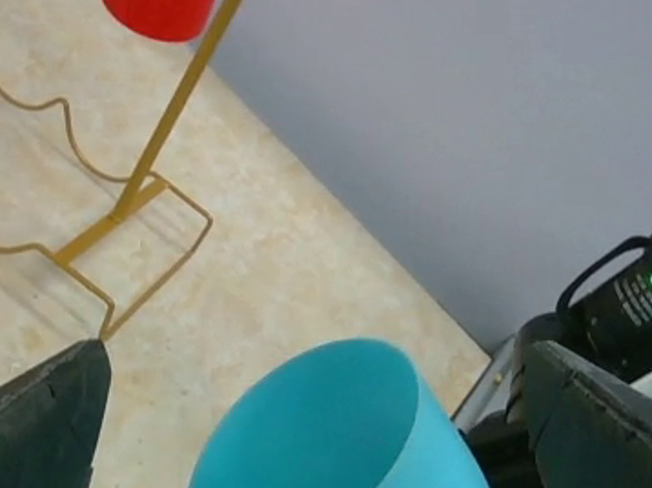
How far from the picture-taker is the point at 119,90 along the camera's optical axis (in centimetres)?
74.6

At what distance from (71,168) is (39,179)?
38mm

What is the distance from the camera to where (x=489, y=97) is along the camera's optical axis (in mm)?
773

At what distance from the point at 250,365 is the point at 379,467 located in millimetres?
371

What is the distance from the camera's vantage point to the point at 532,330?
42.8cm

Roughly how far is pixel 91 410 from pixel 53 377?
0.019 metres

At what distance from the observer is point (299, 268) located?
724mm

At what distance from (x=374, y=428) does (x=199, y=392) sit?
1.109 ft

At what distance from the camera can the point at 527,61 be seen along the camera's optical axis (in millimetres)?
743

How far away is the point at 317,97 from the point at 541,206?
11.59 inches

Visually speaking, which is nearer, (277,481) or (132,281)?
(277,481)

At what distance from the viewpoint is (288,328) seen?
0.659 metres

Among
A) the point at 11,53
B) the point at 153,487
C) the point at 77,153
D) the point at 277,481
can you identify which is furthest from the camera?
the point at 11,53

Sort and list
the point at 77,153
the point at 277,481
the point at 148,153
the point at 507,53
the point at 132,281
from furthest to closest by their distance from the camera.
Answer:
the point at 507,53 → the point at 77,153 → the point at 132,281 → the point at 148,153 → the point at 277,481

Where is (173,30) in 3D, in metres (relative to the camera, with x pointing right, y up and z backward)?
(-0.109, 0.153, -0.513)

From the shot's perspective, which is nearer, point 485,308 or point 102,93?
point 102,93

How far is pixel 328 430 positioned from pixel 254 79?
714 millimetres

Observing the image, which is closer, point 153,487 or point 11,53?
point 153,487

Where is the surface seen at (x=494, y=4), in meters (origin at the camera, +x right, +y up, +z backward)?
(0.173, 0.246, -0.741)

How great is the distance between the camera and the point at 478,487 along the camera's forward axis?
0.220 meters

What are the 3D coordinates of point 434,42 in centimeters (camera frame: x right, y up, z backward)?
(11.8, 21.8, -78.3)

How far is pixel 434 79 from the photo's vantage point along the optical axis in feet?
2.612

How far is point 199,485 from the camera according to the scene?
227 mm
